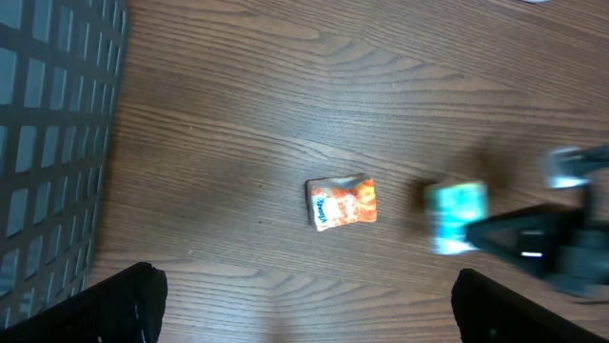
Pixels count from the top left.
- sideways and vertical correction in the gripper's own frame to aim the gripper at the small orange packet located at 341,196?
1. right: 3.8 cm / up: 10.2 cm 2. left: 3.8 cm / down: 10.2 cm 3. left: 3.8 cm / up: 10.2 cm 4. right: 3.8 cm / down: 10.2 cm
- 4
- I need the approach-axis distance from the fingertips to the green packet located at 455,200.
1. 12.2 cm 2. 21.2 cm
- 2
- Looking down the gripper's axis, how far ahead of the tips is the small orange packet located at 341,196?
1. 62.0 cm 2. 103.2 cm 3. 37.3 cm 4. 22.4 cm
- 4
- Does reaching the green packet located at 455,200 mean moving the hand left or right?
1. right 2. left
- 1
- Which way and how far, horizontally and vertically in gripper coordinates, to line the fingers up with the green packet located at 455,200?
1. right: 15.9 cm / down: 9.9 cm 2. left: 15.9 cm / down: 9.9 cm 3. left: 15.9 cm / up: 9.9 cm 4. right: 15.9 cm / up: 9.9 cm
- 1
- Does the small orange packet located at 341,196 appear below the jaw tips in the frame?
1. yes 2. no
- 2
